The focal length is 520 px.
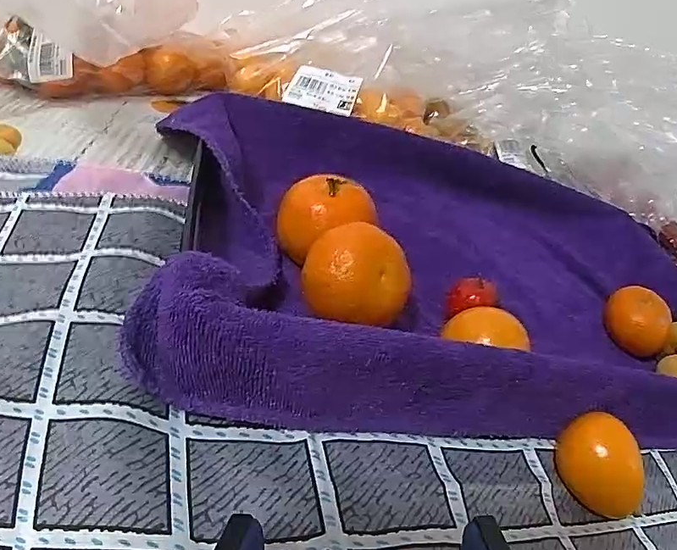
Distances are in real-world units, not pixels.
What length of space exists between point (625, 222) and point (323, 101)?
25.4 cm

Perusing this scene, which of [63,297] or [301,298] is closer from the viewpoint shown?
[63,297]

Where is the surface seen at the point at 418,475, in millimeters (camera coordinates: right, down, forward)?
(25, 62, 153)

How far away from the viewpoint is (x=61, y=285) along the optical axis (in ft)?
0.568

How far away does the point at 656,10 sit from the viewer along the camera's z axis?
0.440m

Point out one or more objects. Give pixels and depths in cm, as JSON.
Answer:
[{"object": "small red fruit", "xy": [473, 294], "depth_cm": 21.7}, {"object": "loose oval fruit", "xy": [600, 463], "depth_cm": 15.7}]

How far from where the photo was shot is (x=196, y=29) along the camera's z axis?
427 millimetres

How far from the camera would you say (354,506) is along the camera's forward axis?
5.36 inches

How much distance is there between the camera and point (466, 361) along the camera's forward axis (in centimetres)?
15.6

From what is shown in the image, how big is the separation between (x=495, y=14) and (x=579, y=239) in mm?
218

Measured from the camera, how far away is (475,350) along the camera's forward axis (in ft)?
0.520

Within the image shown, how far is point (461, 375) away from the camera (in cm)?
15.8

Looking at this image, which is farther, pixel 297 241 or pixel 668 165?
pixel 668 165

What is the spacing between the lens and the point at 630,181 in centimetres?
40.2

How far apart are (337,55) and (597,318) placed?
0.921ft

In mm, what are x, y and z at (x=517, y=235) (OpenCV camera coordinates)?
(117, -30, 331)

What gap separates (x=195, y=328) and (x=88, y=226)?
4.17 inches

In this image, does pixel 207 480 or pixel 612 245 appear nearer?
pixel 207 480
